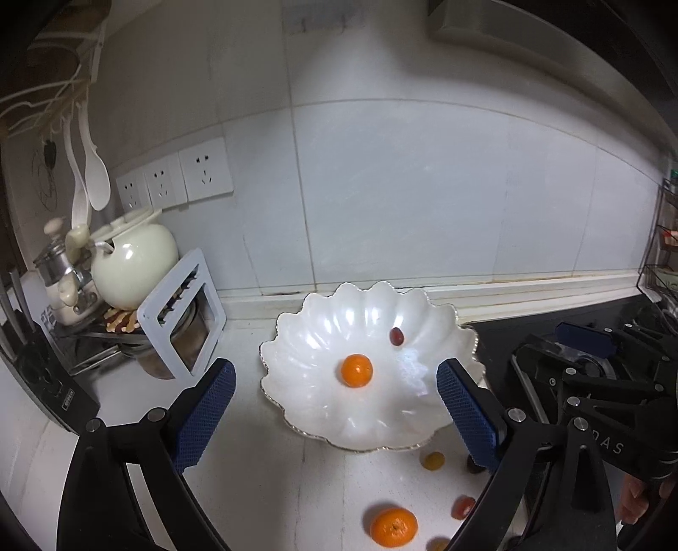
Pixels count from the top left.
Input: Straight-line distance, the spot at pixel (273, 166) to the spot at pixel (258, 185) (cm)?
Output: About 3.8 centimeters.
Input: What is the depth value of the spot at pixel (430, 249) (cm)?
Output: Looks like 41.6 centimeters.
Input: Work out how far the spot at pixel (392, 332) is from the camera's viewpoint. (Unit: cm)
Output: I'd estimate 40.2 centimeters.
